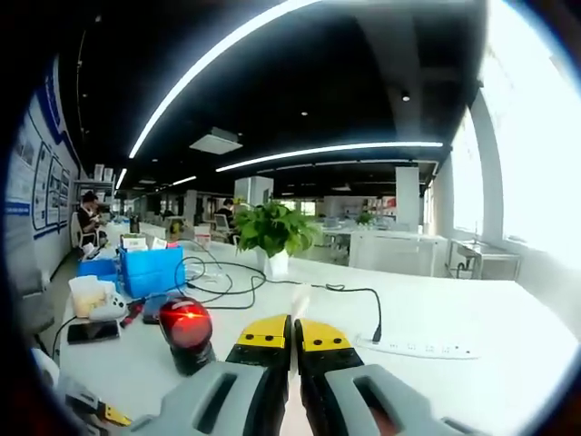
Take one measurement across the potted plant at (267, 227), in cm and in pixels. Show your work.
True size ≈ 25.3 cm
Opposite edges: (248, 209), (293, 253)
Size in the image = √((293 - 248)² + (253 - 209)²) = 63 px
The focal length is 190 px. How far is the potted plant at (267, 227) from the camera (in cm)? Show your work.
Depth = focal length × true size / size in the image = 190 × 25.3 / 63 = 76.3 cm
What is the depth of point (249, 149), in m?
4.320
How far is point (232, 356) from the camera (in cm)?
6.1
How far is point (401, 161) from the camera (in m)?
4.419
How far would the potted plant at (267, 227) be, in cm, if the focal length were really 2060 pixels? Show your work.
Depth = focal length × true size / size in the image = 2060 × 25.3 / 63 = 827.3 cm
